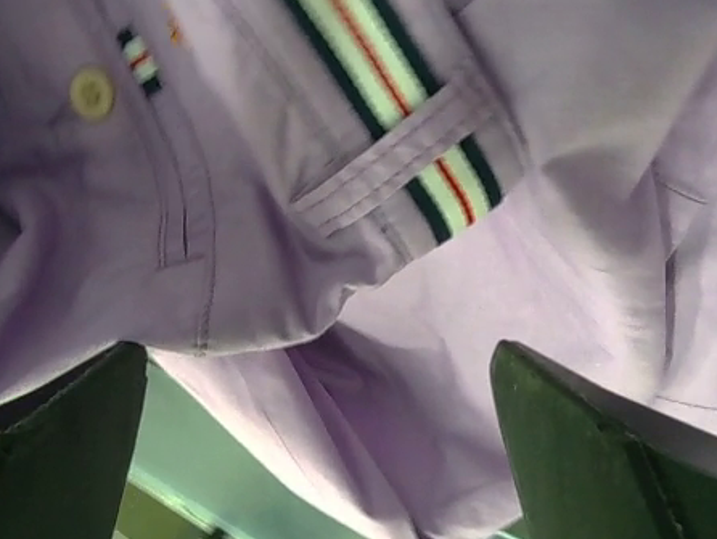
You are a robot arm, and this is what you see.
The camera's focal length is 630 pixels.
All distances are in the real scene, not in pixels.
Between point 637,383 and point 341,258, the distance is 12 cm.
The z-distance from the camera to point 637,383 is 22 cm.
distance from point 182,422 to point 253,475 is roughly 9 cm
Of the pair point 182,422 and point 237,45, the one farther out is point 182,422.
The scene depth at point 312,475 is 30 cm.
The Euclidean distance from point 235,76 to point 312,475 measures 20 cm.
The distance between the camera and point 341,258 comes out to 17 cm.
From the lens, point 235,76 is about 16 cm away.
